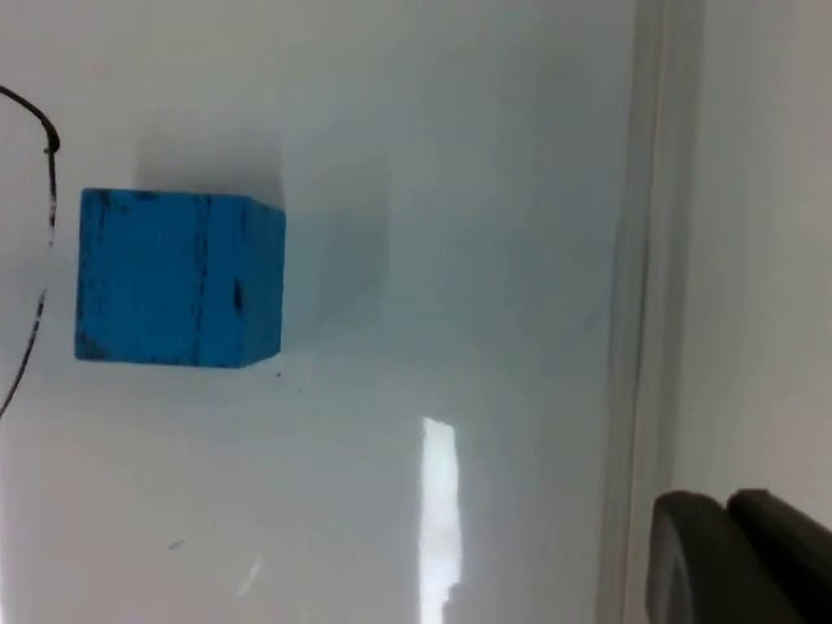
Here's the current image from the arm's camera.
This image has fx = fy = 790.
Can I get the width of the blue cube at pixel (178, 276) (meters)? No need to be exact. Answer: 0.07
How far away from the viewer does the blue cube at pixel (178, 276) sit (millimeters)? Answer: 231
